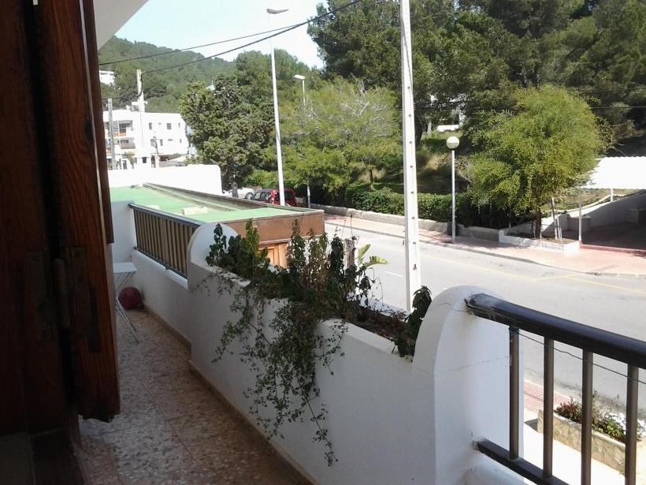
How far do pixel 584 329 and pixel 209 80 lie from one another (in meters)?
63.4

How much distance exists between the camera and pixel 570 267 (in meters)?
16.4

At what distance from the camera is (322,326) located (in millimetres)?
2973

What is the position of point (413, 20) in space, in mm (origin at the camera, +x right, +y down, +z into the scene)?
(5284, -12901, 35438)

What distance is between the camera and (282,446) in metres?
3.62

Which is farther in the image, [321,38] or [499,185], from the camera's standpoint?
[321,38]

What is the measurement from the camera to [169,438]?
4.02 meters

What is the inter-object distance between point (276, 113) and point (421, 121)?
44.1 feet

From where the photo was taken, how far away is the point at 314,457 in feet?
10.6

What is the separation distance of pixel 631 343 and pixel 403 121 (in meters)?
9.98

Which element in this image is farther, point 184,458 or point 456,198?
point 456,198

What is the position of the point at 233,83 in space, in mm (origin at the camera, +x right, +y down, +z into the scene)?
(-6150, -10945, 41969)

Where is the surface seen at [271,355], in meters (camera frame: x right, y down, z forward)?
(-0.28, 0.62, 3.34)

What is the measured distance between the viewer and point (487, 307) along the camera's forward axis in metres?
2.08

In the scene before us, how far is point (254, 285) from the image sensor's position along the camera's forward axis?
3.68 meters

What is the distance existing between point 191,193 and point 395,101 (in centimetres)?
2372

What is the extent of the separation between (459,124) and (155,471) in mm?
32491

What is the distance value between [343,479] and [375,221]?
79.8ft

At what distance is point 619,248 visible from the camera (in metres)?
19.2

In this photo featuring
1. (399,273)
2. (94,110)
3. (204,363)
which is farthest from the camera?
(399,273)

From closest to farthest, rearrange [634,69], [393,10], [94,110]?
[94,110] < [634,69] < [393,10]

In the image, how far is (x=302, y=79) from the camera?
32.8 m
